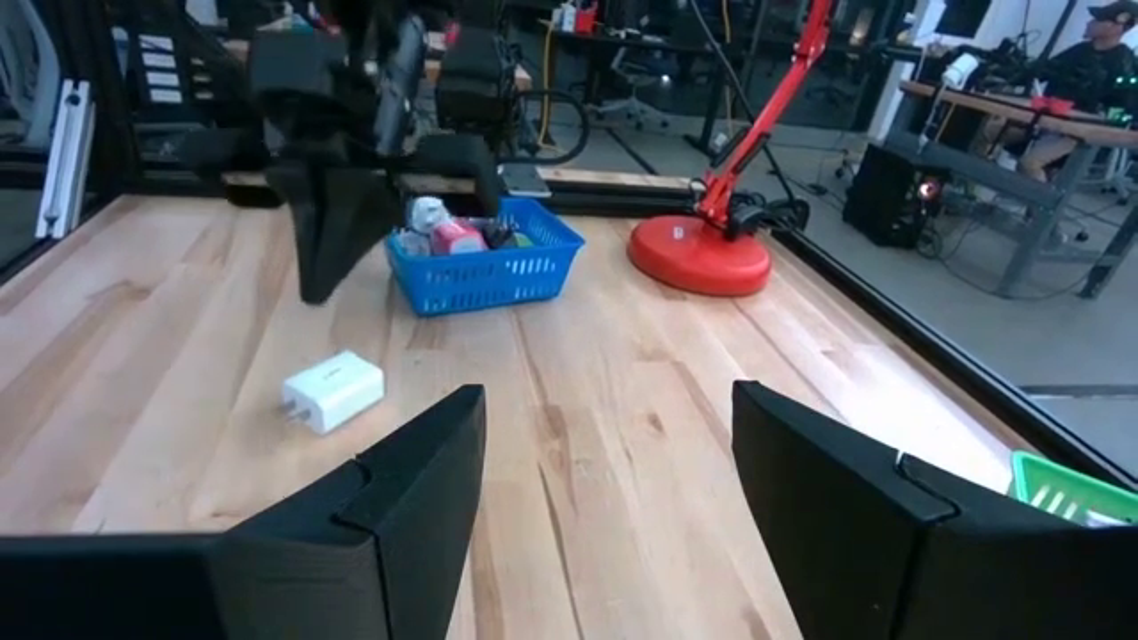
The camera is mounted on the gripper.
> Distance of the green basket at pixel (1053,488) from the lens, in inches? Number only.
11.9
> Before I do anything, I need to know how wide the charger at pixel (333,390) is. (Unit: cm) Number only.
3.8
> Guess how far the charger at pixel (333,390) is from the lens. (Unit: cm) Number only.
33.3
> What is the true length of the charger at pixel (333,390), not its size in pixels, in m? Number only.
0.057
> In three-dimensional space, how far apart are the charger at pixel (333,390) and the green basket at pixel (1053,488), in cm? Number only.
39.6
